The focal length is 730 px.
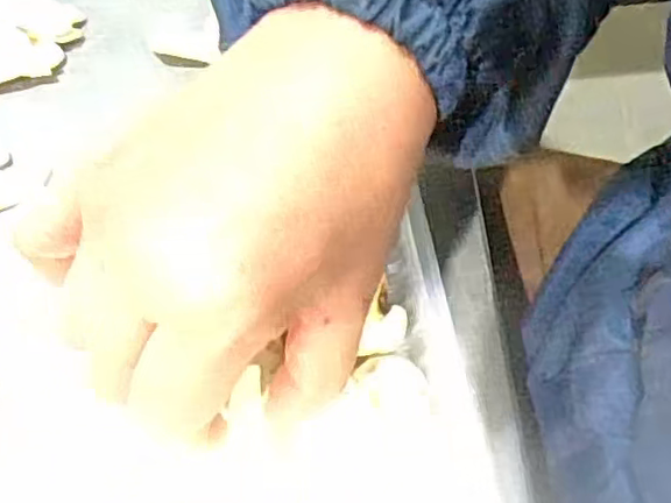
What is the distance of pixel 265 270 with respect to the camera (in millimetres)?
182

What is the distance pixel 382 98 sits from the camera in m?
0.191

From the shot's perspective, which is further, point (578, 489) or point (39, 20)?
point (39, 20)

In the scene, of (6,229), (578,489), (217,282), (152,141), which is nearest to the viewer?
(217,282)

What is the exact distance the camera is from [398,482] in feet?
0.886

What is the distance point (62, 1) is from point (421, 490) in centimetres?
34.4

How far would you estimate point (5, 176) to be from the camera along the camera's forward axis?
357 millimetres

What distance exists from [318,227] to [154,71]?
24.9 cm

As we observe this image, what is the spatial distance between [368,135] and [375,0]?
0.116ft

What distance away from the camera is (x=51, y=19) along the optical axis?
41.1 centimetres

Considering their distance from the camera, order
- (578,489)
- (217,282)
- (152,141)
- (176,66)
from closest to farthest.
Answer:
(217,282) < (152,141) < (578,489) < (176,66)

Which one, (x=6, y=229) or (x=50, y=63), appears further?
(x=50, y=63)

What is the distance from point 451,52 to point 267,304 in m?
0.083

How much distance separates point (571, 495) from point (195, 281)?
19.6 centimetres

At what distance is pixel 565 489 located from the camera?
0.303m

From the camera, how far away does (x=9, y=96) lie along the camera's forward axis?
1.273 feet

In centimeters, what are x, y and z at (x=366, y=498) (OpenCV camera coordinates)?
(1.1, 9.0, 26.9)

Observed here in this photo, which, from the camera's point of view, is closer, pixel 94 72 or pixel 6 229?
pixel 6 229

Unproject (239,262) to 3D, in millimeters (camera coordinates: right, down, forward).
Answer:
(-24, 3, 181)

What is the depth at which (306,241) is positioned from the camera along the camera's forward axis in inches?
7.25

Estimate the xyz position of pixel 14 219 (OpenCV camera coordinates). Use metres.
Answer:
(-0.154, -0.015, 0.347)

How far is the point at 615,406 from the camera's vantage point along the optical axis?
27.7 centimetres
